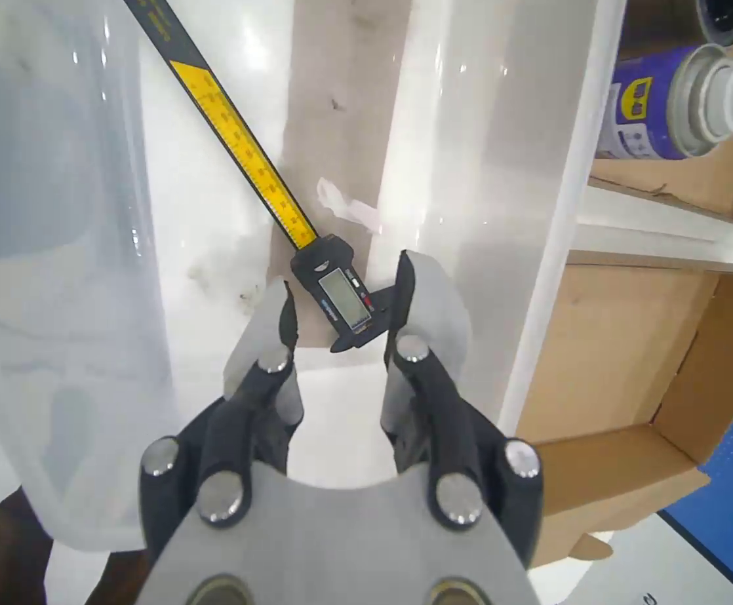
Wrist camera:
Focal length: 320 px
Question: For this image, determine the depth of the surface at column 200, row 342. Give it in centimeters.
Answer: 19.2

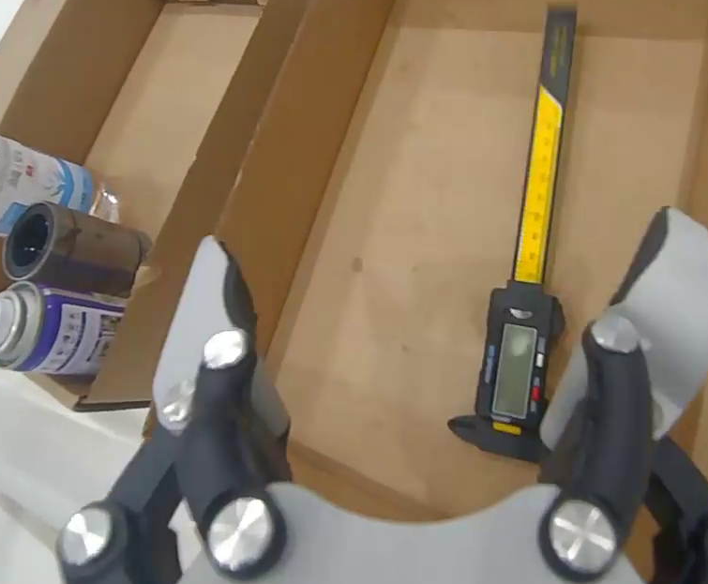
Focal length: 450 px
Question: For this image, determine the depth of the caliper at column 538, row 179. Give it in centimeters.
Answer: 21.1

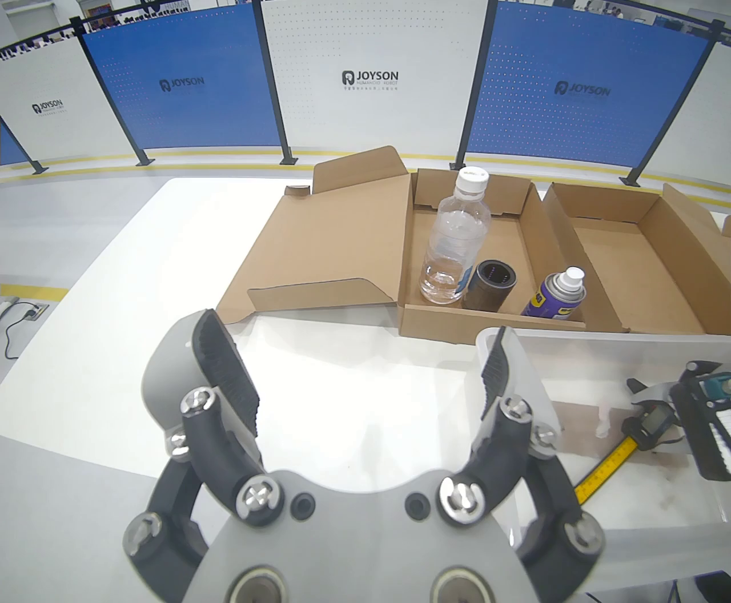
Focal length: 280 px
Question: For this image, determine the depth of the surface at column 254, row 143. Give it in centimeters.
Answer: 237.5

